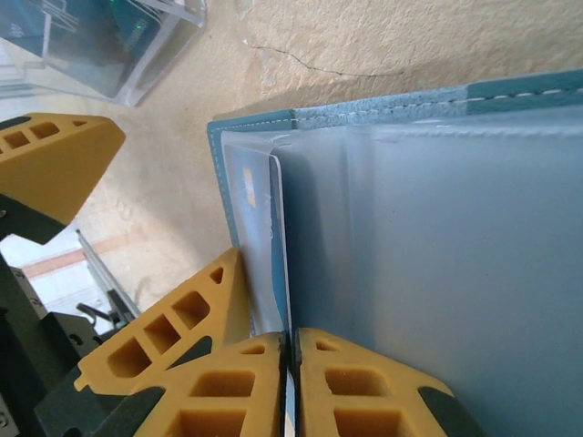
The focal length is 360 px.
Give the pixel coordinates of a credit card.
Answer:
(257,228)

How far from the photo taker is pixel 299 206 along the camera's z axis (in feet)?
0.297

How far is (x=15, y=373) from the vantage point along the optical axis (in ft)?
0.422

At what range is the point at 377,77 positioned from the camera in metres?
0.076

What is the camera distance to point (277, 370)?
69mm

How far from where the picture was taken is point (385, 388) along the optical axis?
67 mm

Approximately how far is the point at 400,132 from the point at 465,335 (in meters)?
0.040

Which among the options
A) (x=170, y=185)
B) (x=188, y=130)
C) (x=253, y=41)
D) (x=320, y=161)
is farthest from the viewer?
(x=170, y=185)

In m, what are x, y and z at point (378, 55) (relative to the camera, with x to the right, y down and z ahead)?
(0.018, -0.033, 0.074)

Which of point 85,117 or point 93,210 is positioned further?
point 93,210

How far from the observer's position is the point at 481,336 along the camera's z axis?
65mm

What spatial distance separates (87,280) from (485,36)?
78.7 centimetres

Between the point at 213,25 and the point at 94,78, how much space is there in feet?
0.293

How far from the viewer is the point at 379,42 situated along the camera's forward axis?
0.239 feet

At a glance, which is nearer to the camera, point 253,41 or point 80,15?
point 253,41

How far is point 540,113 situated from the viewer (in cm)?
5.1

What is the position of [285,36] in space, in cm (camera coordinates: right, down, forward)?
(-0.1, -4.7, 9.3)

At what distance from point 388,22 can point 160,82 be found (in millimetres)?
123
